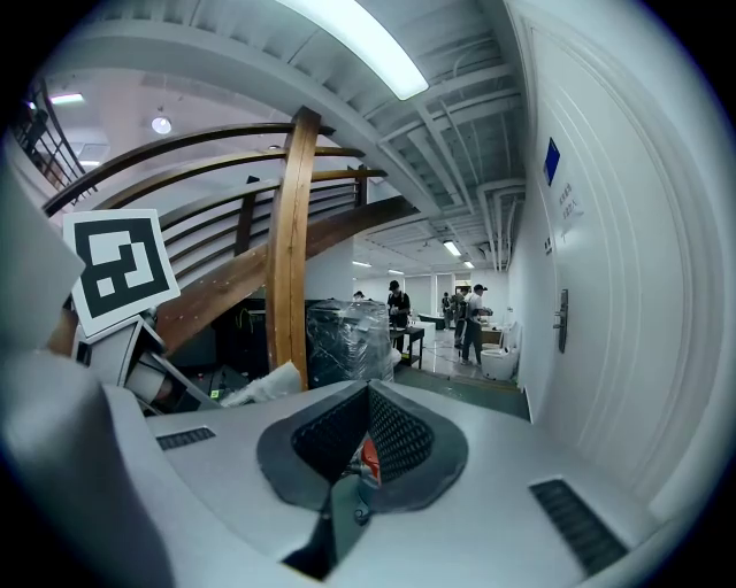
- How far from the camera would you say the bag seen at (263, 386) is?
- approximately 17 centimeters
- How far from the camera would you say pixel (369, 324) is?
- approximately 134 centimeters
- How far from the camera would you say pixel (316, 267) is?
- approximately 252 centimeters
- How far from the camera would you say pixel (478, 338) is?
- approximately 317 centimeters
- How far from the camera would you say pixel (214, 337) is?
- approximately 105 centimeters
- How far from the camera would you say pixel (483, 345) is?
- approximately 324 centimeters
